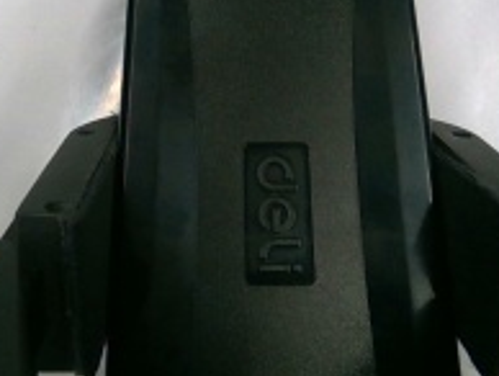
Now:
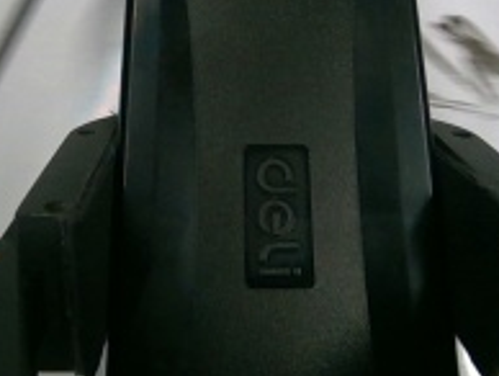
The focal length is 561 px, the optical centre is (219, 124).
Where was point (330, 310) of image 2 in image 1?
moved
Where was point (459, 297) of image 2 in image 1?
on the gripper
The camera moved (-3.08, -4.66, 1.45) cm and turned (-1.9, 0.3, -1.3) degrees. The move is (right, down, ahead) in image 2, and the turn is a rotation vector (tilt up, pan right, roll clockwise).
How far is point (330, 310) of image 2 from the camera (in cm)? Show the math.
Same point in image 1: it moved, so can't triangulate
Depth by eye ≈ 7.2 cm
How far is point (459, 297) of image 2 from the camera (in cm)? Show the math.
Same point in image 1: it moves with the camera, so can't triangulate
Depth by eye ≈ 7.3 cm
